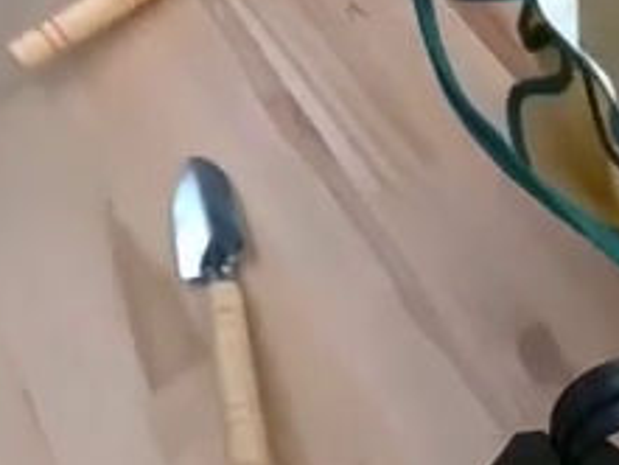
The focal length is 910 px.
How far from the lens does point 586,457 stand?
9.1cm

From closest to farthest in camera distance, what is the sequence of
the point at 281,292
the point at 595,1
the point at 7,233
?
1. the point at 595,1
2. the point at 281,292
3. the point at 7,233

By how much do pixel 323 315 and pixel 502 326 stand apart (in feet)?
0.265

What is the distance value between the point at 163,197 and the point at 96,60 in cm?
10.7

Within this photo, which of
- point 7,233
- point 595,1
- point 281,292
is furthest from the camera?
point 7,233

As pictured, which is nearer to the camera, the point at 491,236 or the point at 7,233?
the point at 491,236

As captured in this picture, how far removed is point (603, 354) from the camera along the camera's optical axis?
0.344 m

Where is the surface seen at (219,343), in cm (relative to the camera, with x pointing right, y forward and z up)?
(-3.6, 39.5, -4.7)

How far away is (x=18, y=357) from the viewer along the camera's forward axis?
1.499ft

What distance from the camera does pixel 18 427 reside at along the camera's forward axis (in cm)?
43.8

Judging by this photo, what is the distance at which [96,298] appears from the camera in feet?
1.492

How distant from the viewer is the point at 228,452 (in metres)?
0.367

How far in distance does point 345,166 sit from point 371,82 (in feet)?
0.156

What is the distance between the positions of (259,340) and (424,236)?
0.282ft

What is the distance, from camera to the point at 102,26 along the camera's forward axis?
1.736 ft

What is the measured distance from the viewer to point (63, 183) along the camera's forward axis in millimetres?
498

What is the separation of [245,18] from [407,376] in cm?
22.7

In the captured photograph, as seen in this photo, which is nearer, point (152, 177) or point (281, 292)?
point (281, 292)

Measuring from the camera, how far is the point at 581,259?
0.366m

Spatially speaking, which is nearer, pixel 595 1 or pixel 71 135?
pixel 595 1

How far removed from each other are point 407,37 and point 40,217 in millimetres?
205

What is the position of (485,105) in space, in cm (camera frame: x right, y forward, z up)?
(8.2, 42.0, 5.9)

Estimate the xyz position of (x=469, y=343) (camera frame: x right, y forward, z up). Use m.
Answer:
(0.066, 0.369, -0.046)
